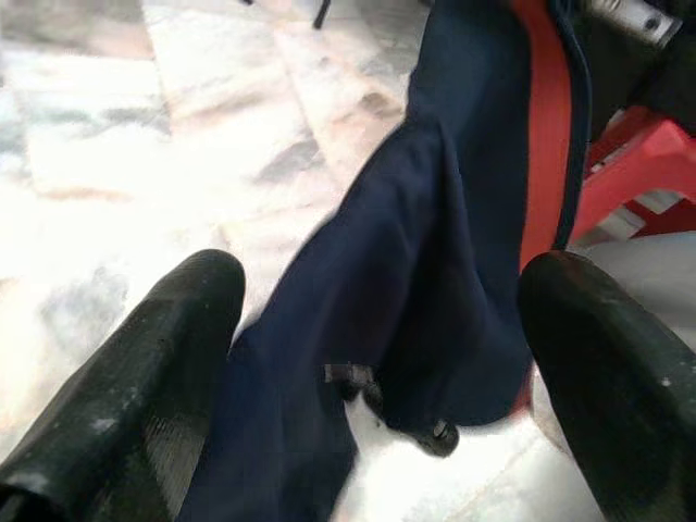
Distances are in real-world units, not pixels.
The distance separating the point at <266, 54> and the point at <44, 66> is roughly 50 cm.
Of the point at <188, 46> and the point at <236, 197>, nearest the camera position is the point at <236, 197>.
The distance from the camera to the point at <44, 66> is 92 cm.
Looking at the point at <72, 185> and the point at <188, 84>, what sits nearer the lens is the point at <72, 185>.
From the viewpoint of this photo, the point at <266, 54> is 112 cm away.
From where the picture was taken, the point at <168, 204> is about 86 cm away.
